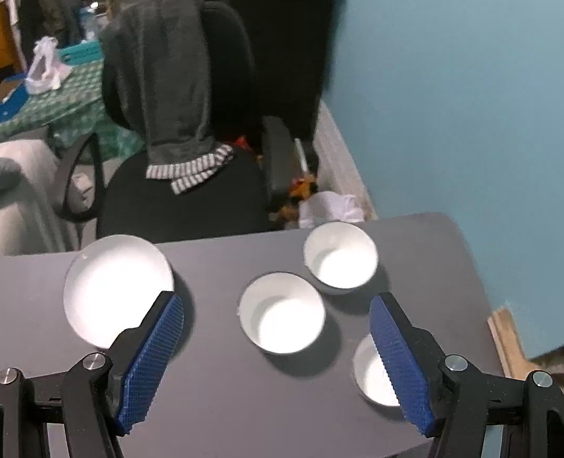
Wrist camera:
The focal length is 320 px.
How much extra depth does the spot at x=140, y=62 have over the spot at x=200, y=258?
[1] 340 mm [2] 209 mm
[2] 209 mm
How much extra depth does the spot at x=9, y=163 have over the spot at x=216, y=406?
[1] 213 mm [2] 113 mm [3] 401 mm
[3] 401 mm
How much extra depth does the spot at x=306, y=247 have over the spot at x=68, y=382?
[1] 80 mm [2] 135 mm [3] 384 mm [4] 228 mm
[3] 384 mm
